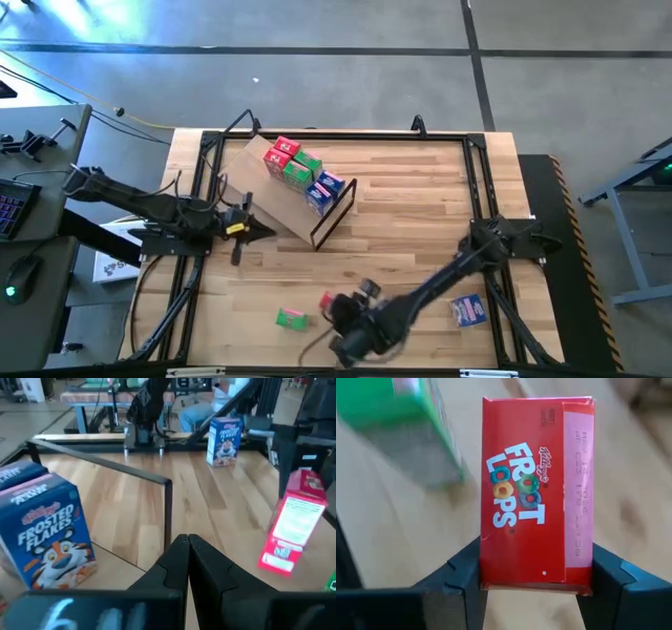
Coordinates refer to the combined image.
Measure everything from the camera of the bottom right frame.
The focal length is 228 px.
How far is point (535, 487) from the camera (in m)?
0.07
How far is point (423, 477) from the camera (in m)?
0.19
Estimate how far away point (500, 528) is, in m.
0.07
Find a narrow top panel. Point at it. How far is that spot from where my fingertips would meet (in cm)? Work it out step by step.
Where the fingertips would meet: pixel (530, 543), depth ≈ 10.9 cm
Narrow top panel: pixel (490, 570), depth ≈ 7.3 cm
Forward = object depth - fingertip depth = 7.3 - 10.9 = -3.6 cm
Right of the fingertips ≈ -1.6 cm
Down from the fingertips ≈ 0.3 cm
Total distance = sqrt(forward^2 + right^2 + down^2) = sqrt((-3.6)^2 + (-1.6)^2 + 0.3^2) = 4.0 cm
